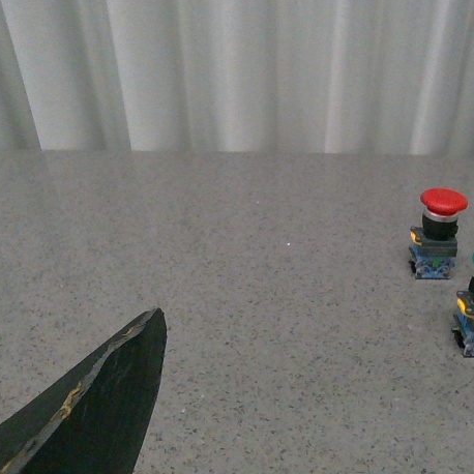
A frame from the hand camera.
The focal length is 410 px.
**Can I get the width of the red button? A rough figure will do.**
Maybe 4 centimeters.

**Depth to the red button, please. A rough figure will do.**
Around 34 centimeters.

